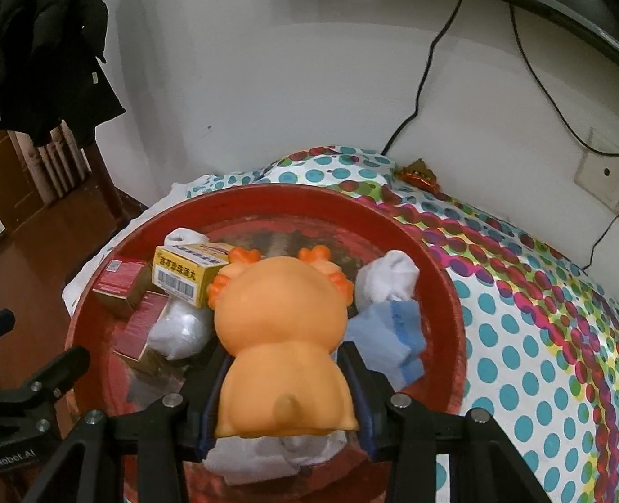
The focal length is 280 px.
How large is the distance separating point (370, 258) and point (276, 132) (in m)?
0.367

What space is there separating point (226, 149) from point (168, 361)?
57.0 centimetres

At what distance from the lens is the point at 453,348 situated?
0.172 m

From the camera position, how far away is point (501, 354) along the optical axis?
196 mm

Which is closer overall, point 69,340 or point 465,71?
point 69,340

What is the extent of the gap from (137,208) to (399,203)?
4.565 feet

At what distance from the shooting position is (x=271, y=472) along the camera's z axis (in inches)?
4.43

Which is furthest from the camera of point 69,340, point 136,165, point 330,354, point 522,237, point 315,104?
point 136,165

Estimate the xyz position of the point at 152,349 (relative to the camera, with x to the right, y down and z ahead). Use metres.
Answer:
(-0.115, 0.071, 0.171)

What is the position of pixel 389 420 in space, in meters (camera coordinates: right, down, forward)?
(0.025, 0.048, 0.067)

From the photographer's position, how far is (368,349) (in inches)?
6.27

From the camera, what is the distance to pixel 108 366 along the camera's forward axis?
177mm

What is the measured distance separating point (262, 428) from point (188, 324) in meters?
0.136

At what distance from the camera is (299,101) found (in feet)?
1.457

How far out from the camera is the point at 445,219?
33.5 cm

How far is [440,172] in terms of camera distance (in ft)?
1.236

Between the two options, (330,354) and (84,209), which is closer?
(330,354)

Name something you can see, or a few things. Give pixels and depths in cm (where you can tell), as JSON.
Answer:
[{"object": "white bag", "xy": [273, 453], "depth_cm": 11.2}, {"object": "orange toy", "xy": [282, 322], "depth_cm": 8.7}, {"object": "dotted cloth", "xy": [538, 345]}, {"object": "red tray", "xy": [444, 280], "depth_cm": 20.9}]
